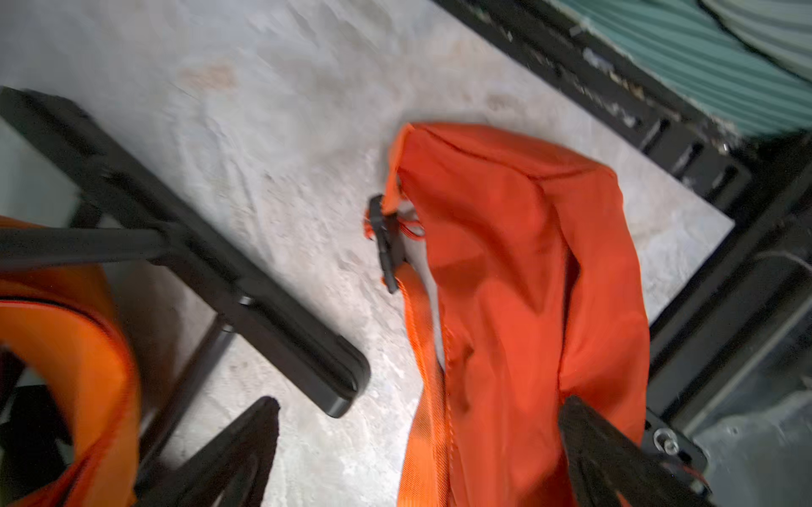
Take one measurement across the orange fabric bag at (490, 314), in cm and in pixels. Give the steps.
Actual span ≈ 14.9 cm
Edges: (406, 319), (643, 305)
Apparent span = sqrt((643 - 406)^2 + (319 - 305)^2) = 237 px
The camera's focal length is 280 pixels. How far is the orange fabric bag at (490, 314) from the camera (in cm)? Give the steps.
Depth = focal length * actual span / apparent span = 280 * 14.9 / 237 = 17.6 cm
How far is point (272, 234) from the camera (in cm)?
25.5
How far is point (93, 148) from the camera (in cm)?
25.6
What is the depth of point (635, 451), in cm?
6.7
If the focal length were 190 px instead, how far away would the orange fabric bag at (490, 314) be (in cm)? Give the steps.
Depth = focal length * actual span / apparent span = 190 * 14.9 / 237 = 11.9 cm
